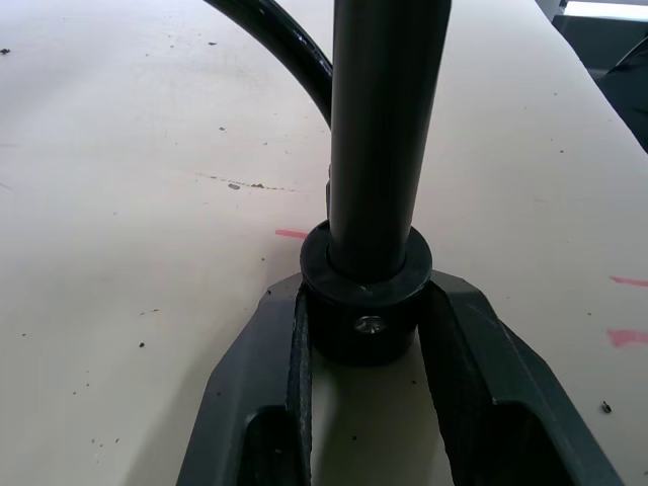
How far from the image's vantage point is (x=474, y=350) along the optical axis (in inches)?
2.57

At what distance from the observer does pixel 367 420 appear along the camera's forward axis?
87 millimetres

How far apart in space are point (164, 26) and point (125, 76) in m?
0.060

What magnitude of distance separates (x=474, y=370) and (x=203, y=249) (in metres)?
0.082

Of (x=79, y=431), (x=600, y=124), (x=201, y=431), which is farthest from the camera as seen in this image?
(x=600, y=124)

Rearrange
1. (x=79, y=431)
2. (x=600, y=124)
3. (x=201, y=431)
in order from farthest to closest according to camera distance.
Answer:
(x=600, y=124) → (x=79, y=431) → (x=201, y=431)

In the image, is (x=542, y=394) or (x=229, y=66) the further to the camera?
(x=229, y=66)

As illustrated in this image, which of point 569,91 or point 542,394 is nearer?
point 542,394

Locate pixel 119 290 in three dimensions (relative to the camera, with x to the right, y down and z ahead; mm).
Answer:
(-55, 13, 106)

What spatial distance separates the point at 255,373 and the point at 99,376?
50 mm

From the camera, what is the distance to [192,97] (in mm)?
176

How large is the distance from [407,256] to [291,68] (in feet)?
0.147

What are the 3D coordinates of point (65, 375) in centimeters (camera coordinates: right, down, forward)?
(-6.0, 3.0, 9.0)

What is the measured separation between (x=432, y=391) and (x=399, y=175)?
0.044 m

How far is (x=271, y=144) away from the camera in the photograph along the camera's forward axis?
15.4cm

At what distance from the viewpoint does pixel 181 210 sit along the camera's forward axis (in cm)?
12.8

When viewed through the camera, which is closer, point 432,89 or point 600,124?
point 432,89

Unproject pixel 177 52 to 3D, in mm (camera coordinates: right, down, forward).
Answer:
(-77, -99, 206)

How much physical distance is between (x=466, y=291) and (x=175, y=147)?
4.74 inches

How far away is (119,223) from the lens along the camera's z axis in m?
0.123

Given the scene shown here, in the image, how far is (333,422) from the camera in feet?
0.284

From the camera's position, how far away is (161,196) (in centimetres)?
13.2

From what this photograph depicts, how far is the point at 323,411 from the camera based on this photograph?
0.088 meters
